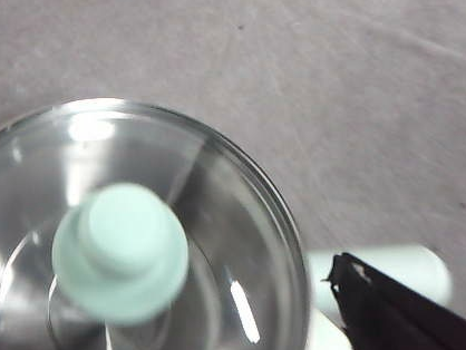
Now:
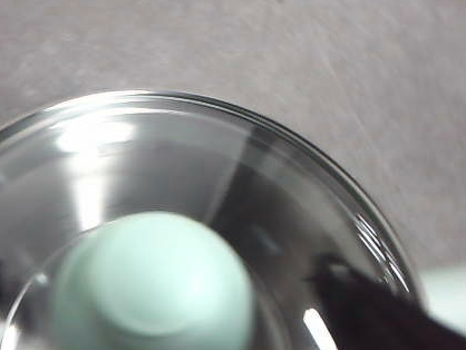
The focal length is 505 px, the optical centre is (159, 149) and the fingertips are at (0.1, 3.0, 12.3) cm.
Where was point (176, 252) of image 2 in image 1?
[140, 210]
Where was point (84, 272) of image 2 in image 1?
[77, 219]
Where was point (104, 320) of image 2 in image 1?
[90, 247]
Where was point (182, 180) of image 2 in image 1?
[147, 169]
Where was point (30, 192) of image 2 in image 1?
[34, 169]
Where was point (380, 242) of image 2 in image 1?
[284, 226]
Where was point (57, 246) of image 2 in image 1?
[48, 214]
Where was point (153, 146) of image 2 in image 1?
[127, 144]
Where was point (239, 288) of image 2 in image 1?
[180, 241]
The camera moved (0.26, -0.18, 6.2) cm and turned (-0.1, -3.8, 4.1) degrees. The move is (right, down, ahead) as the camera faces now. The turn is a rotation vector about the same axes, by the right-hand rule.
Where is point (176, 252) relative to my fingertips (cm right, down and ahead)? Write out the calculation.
Match in image 1: (140, 210)
Lens distortion: small
With the camera's turn undone = (140, 210) rotated by (0.1, 3.8, -4.1) degrees = (178, 209)
Disparity in y = 209 - 252 = -43 px
Pixels from centre = 209 - 149 = 60 px
Depth = (focal length * move down - pixels from centre * move ahead) / disparity = (505 * (-0.18) - 60 * 6.2) / (-43) = (-90.9 - 372) / (-43) = -462.9 / (-43) = 10.8 cm
Right of the camera = (x - centre x) * depth / focal length = (176 - 159) * 10.8 / 505 = 0.4 cm
Down from the camera = (y - centre y) * depth / focal length = (252 - 149) * 10.8 / 505 = 2.2 cm
Offset = (right, down, depth) - fingertips = (0.4, 2.2, 10.8) - (0.1, 3.0, 12.3) = (0.3, -0.8, -1.5) cm
Between the fingers? maybe
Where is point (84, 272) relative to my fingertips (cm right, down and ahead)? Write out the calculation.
Match in image 1: (77, 219)
Lens distortion: small
With the camera's turn undone = (77, 219) rotated by (0.1, 3.8, -4.1) degrees = (116, 222)
Disparity in y = 222 - 272 = -50 px
Pixels from centre = 222 - 149 = 73 px
Depth = (focal length * move down - pixels from centre * move ahead) / disparity = (505 * (-0.18) - 73 * 6.2) / (-50) = (-90.9 - 452.6) / (-50) = -543.5 / (-50) = 10.9 cm
Right of the camera = (x - centre x) * depth / focal length = (84 - 159) * 10.9 / 505 = -1.6 cm
Down from the camera = (y - centre y) * depth / focal length = (272 - 149) * 10.9 / 505 = 2.7 cm
Offset = (right, down, depth) - fingertips = (-1.6, 2.7, 10.9) - (0.1, 3.0, 12.3) = (-1.7, -0.3, -1.4) cm
Between the fingers? yes
